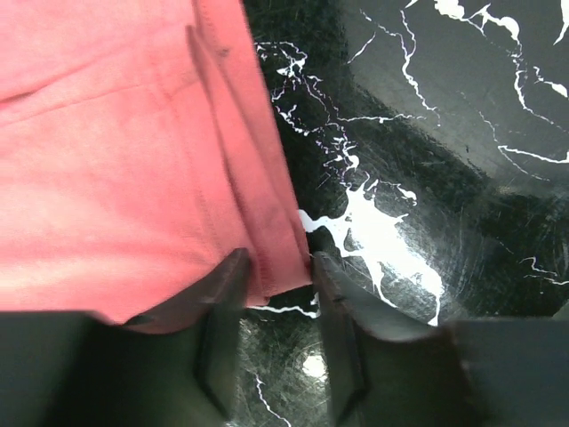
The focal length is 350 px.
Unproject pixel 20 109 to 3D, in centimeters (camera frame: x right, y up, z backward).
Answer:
(-11.1, 4.5, -14.4)

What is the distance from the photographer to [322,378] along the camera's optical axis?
0.527ft

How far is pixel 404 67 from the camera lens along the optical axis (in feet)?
0.465

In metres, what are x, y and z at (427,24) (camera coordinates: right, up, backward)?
(0.057, 0.078, -0.139)

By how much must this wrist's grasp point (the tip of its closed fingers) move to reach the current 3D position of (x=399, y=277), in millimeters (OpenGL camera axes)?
(52, -7, -3)

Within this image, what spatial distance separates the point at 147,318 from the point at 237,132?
0.087 m

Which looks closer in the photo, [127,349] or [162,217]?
[127,349]

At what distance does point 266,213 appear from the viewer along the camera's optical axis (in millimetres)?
146

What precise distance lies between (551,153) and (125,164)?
178 millimetres

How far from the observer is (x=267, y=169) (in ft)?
0.477

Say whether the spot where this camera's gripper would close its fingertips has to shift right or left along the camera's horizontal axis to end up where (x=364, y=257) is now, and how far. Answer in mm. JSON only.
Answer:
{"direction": "right", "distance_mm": 36}

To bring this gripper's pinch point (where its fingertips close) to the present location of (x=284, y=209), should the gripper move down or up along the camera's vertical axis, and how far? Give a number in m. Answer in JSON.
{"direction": "up", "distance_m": 0.022}

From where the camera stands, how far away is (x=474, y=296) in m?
0.152

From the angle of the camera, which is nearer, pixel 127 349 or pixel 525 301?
pixel 127 349

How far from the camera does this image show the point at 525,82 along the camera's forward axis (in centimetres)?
14.0

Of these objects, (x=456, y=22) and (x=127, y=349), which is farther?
(x=456, y=22)

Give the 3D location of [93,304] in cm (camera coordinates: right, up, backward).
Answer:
(-8.6, -3.9, -15.4)

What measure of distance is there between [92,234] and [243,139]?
0.077m

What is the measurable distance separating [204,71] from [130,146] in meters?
0.043

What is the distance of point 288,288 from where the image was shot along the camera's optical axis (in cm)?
15.3

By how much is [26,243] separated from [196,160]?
0.085 meters

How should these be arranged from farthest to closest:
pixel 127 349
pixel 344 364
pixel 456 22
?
pixel 456 22
pixel 344 364
pixel 127 349

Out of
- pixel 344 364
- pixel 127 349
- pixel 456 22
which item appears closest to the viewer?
pixel 127 349

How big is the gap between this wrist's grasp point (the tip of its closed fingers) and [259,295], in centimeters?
1.8

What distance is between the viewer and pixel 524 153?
0.471ft

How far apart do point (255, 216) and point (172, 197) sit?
3.5 centimetres

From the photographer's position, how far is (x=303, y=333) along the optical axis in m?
0.158
